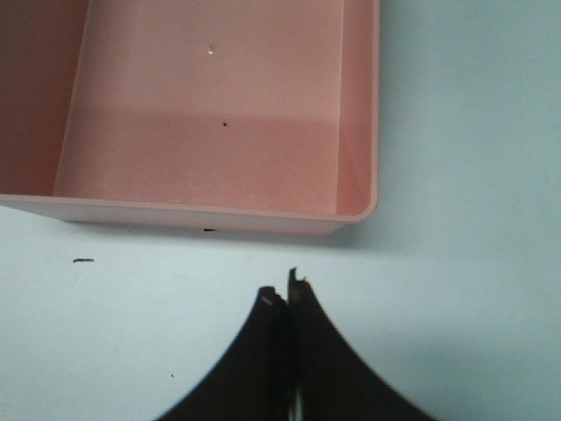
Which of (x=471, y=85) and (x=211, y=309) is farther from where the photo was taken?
(x=471, y=85)

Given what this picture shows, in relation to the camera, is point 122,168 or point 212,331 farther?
point 122,168

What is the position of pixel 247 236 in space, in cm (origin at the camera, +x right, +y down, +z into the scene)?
(-2.3, 2.8, 33.2)

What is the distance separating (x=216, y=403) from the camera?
6.6cm

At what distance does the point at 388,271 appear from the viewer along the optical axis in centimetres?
32.6

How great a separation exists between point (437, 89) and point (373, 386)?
1.107 ft

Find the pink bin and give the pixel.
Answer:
(359, 114)

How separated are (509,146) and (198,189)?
0.251 meters

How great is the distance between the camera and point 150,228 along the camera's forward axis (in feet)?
1.094

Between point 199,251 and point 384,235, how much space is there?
142 millimetres

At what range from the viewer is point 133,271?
327 millimetres

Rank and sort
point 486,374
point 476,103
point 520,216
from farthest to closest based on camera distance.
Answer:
point 476,103, point 520,216, point 486,374

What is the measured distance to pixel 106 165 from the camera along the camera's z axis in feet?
1.122

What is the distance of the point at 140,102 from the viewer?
1.167ft

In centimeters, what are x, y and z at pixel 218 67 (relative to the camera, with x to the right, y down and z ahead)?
(-5.0, -11.2, 36.4)

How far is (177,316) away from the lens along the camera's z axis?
1.045ft

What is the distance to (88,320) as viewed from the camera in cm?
31.8

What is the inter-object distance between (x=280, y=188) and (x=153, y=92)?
13.3 cm
